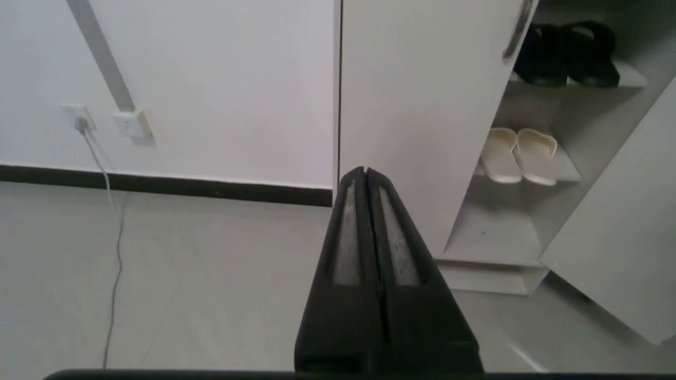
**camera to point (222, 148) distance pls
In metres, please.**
0.883 metres.

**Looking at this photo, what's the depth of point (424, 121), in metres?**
0.499 metres.

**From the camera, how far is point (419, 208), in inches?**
24.6 inches.

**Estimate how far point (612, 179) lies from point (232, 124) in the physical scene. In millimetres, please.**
757 millimetres.

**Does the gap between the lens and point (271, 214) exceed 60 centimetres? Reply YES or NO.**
YES.

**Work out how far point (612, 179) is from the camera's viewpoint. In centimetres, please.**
53.5 centimetres.

